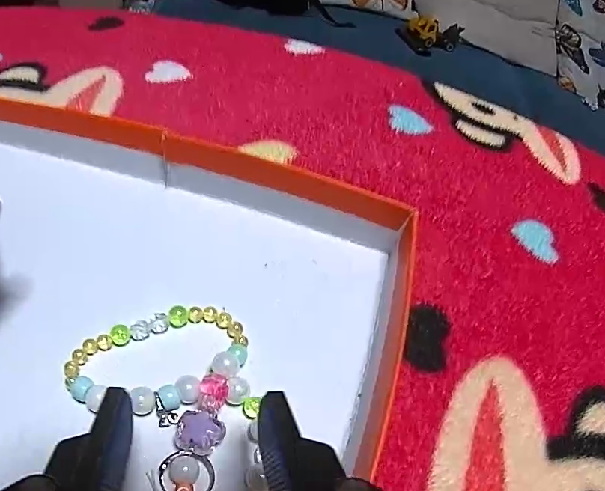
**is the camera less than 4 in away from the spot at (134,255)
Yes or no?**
no

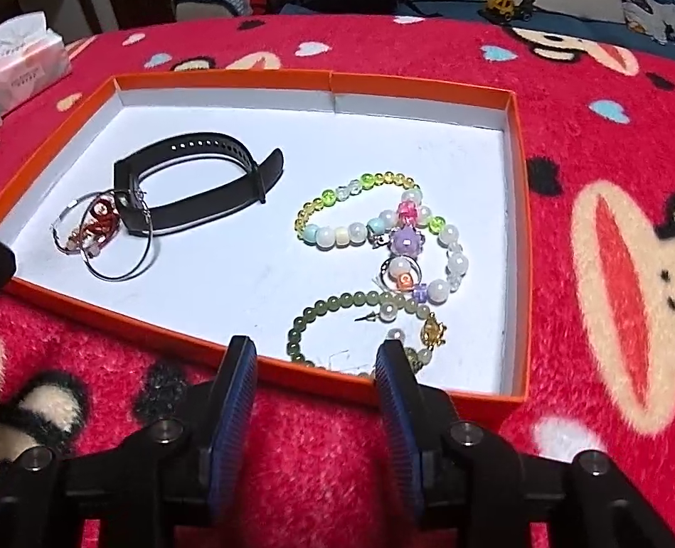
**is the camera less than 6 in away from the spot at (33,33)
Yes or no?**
no

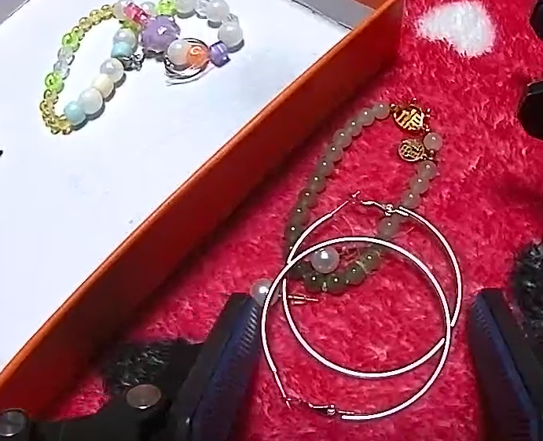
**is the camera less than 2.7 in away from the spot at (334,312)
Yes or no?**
no

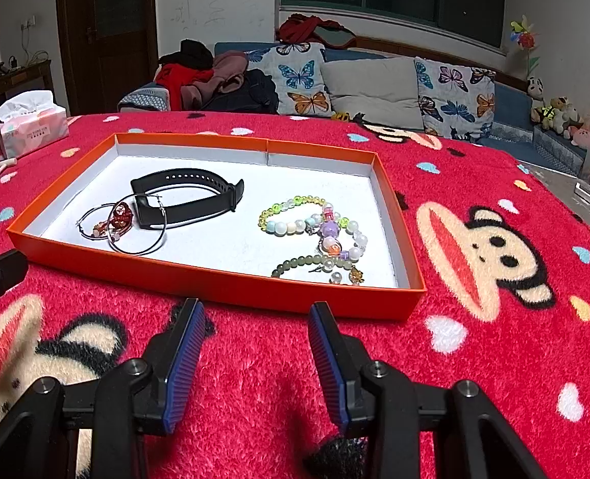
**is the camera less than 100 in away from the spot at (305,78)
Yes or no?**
yes

